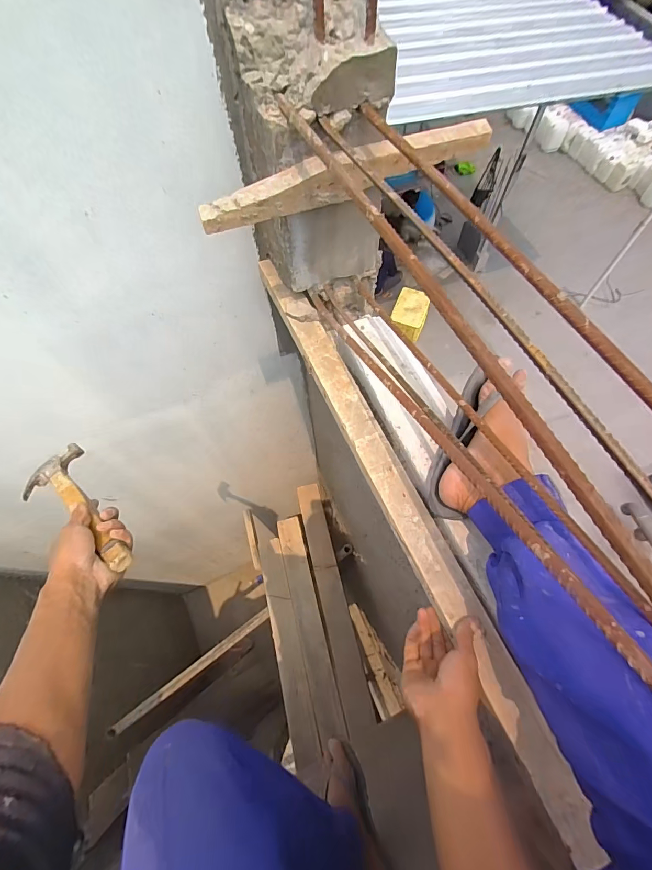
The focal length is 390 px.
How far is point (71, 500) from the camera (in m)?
0.524
